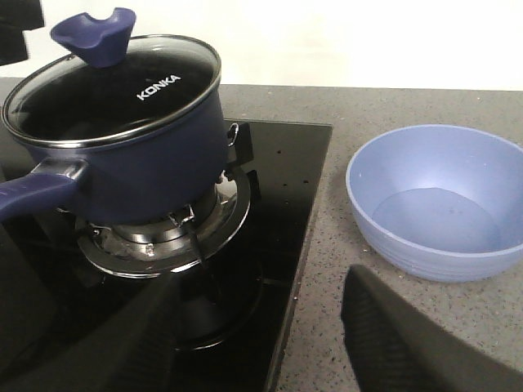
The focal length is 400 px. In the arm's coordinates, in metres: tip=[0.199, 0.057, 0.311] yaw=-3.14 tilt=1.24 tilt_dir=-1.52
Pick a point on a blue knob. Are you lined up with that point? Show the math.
Blue knob: pixel (99, 41)
Where the gripper would land if lowered straight down: below the picture
Error right in the picture ≈ -0.112 m
Error up in the picture ≈ 0.216 m
Picture right, in the arm's axes = (cos(yaw), sin(yaw)) = (cos(-3.14), sin(-3.14)) = (-1.000, -0.002)
Picture up, in the arm's axes = (-sin(yaw), cos(yaw)) = (0.002, -1.000)
Move = error right × picture right + error up × picture up = -0.112 × (-1.000, -0.002) + 0.216 × (0.002, -1.000) = (0.112, -0.216) m
New position = tip + move = (0.199, 0.057) + (0.112, -0.216) = (0.311, -0.159) m
Distance to move = √(0.112² + (-0.216)²) = 0.243 m
Lined up (within 0.02 m)? 0.243 ≥ 0.02, so no
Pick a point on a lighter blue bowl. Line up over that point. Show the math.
Lighter blue bowl: pixel (435, 189)
Where the gripper would land if lowered straight down: below the picture
Error right in the picture ≈ 0.139 m
Error up in the picture ≈ 0.213 m
Picture right, in the arm's axes = (cos(yaw), sin(yaw)) = (cos(-3.14), sin(-3.14)) = (-1.000, -0.002)
Picture up, in the arm's axes = (-sin(yaw), cos(yaw)) = (0.002, -1.000)
Move = error right × picture right + error up × picture up = 0.139 × (-1.000, -0.002) + 0.213 × (0.002, -1.000) = (-0.139, -0.213) m
New position = tip + move = (0.199, 0.057) + (-0.139, -0.213) = (0.060, -0.156) m
Distance to move = √((-0.139)² + (-0.213)²) = 0.254 m
Already lined up (within 0.02 m)? 0.254 ≥ 0.02, so no
